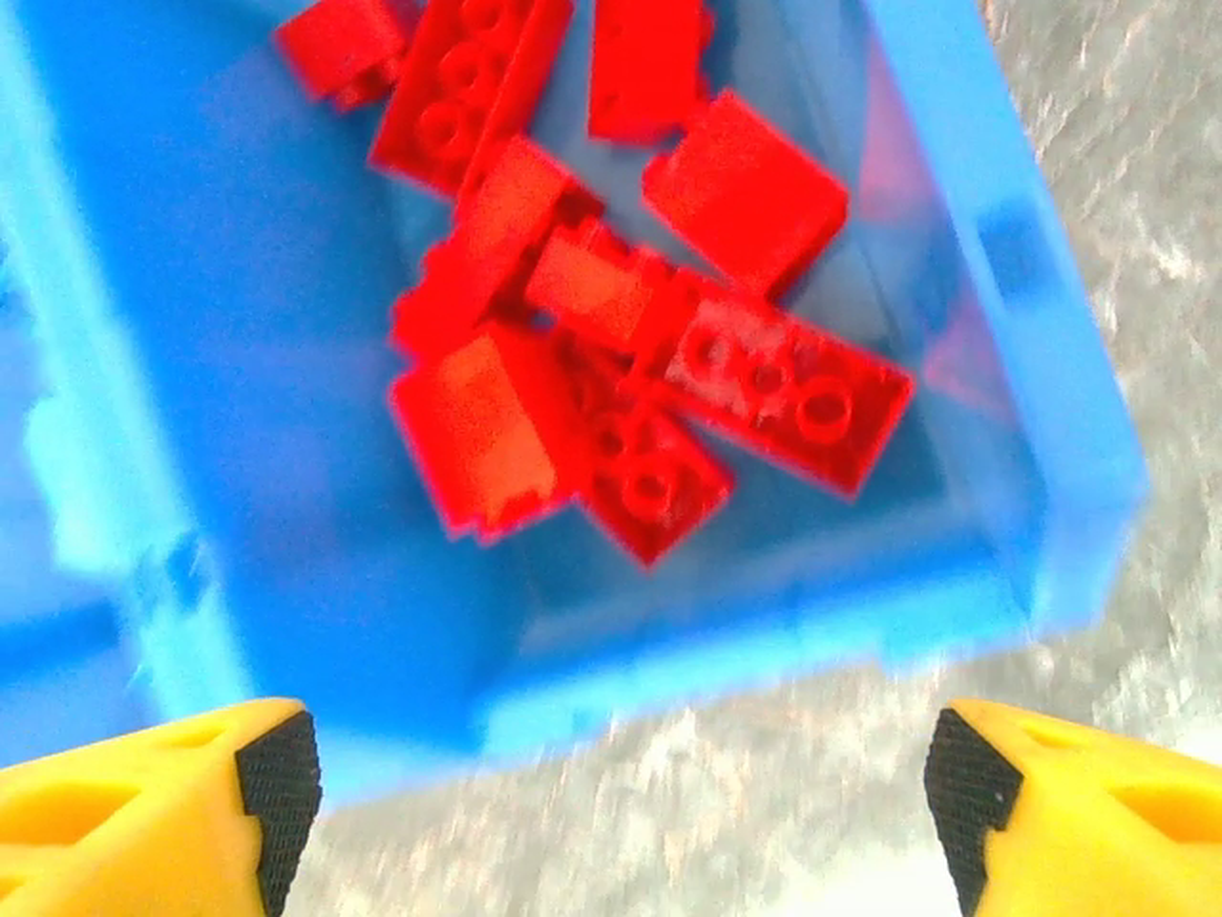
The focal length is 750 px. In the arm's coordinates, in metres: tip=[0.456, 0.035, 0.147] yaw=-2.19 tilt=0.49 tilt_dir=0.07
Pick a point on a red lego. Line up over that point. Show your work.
Red lego: at (736, 190)
Spot straight below the gripper: (764, 541)
Error right in the picture ~ -0.004 m
Error up in the picture ~ 0.090 m
Picture right, in the arm's axes = (cos(yaw), sin(yaw)) = (cos(-2.19), sin(-2.19)) = (-0.580, -0.814)
Picture up, in the arm's axes = (-sin(yaw), cos(yaw)) = (0.814, -0.580)
Move = error right * picture right + error up * picture up = -0.004 * (-0.580, -0.814) + 0.090 * (0.814, -0.580) = (0.076, -0.049) m
Target = tip + move = (0.456, 0.035) + (0.076, -0.049) = (0.532, -0.014) m
Distance to move = sqrt(0.076**2 + (-0.049)**2) = 0.090 m
Lined up already (within 0.02 m)? 0.090 >= 0.02, so no
